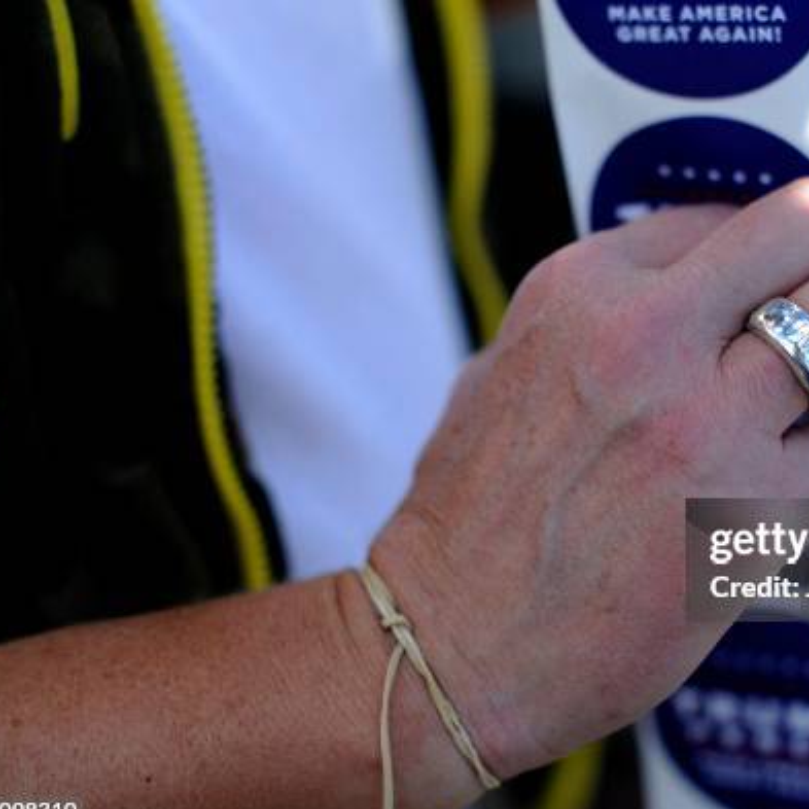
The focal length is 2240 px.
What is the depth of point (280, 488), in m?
0.515
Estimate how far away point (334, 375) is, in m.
0.520
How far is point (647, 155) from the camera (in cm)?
45.1
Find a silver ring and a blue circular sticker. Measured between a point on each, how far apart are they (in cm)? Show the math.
Silver ring: at (803, 353), depth ≈ 41.1 cm
Blue circular sticker: at (692, 167), depth ≈ 45.0 cm
Gap across the image ≈ 4.3 cm
Depth gap = 45.0 - 41.1 = 3.9 cm
Distance = sqrt(gap across the image^2 + depth gap^2) = sqrt(4.3^2 + 3.9^2) = 5.8 cm
